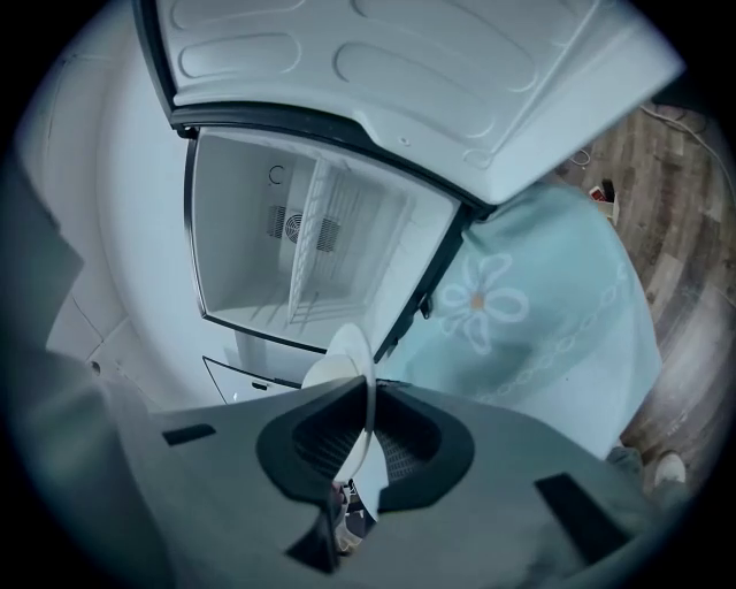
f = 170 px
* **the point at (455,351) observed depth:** 21.8 cm
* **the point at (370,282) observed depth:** 49.5 cm
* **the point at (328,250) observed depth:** 44.6 cm
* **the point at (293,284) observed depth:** 31.8 cm
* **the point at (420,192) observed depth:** 23.2 cm
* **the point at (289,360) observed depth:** 129.1 cm
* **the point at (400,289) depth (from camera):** 33.4 cm
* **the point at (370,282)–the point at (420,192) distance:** 29.8 cm
